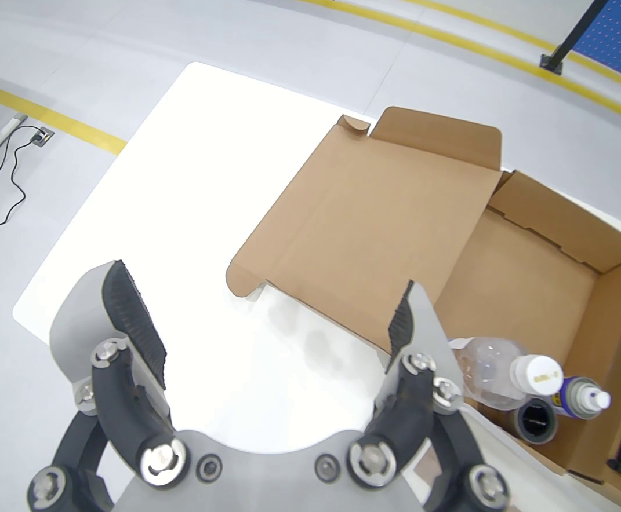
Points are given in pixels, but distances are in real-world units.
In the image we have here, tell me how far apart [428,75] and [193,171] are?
1732mm

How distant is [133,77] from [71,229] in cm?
168.0

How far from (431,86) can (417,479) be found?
1.88 metres

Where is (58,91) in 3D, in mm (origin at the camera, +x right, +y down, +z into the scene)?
(-1576, -1050, 1542)

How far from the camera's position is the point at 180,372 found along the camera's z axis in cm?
37.2

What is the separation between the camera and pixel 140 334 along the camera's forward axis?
0.09 m

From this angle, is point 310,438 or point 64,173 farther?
point 64,173

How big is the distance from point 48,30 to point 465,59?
289.8 centimetres

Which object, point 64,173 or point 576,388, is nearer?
point 576,388

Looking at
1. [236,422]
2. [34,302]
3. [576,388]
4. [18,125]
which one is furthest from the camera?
[18,125]

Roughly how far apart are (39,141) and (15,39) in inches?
49.53

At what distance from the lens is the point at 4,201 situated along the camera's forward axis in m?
1.28

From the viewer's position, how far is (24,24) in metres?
1.80

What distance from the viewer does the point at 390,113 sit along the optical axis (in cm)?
44.4

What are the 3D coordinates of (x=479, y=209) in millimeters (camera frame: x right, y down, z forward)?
(224, -62, 394)

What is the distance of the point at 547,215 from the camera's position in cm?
42.2

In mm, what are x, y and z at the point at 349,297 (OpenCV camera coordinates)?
(51, 55, 371)

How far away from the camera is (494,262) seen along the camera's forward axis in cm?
43.8

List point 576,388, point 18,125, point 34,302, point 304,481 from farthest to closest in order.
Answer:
point 18,125
point 34,302
point 576,388
point 304,481

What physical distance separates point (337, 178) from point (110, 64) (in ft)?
6.77

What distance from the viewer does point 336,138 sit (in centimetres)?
49.6

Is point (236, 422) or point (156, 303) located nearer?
point (236, 422)

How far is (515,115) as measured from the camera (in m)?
1.59
